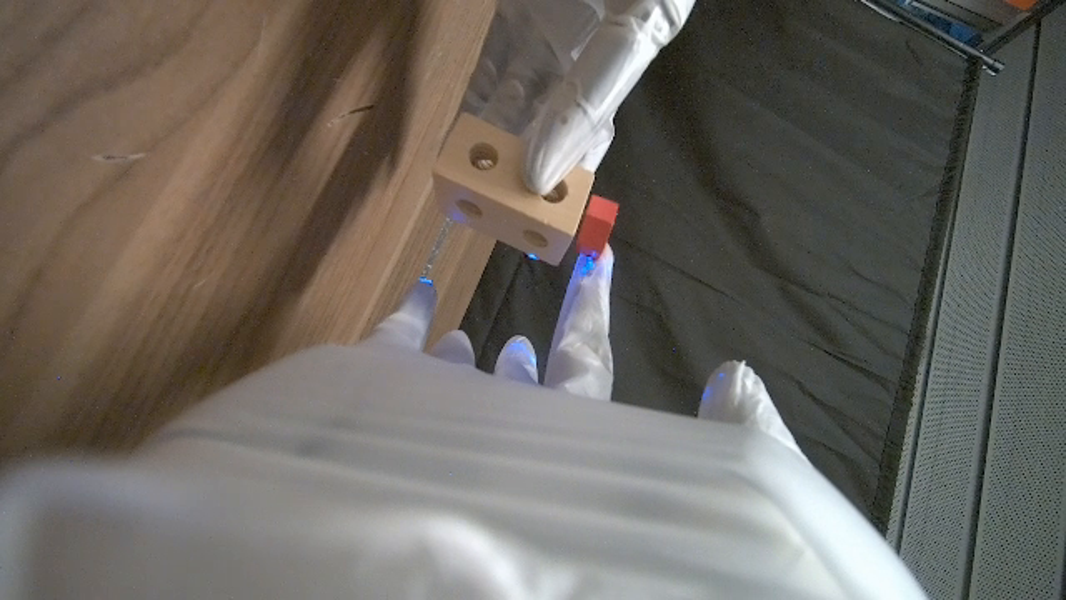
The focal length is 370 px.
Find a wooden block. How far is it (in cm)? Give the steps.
Pixel: (487, 200)
Opposite edges: (440, 157), (578, 223)
Apparent size = √((578 − 440)² + (223 − 157)²) = 153 px
Physical size ≈ 5.5 cm
Depth = focal length × physical size ÷ apparent size = 370 × 5.5 ÷ 153 = 13.3 cm
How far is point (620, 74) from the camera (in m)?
0.13
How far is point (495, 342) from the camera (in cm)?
63.5
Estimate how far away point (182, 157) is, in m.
0.13
